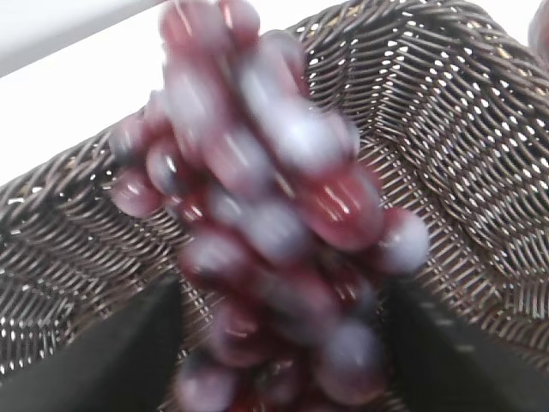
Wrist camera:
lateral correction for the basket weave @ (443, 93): right by 8.5 cm
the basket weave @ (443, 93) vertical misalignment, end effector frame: up by 4.4 cm
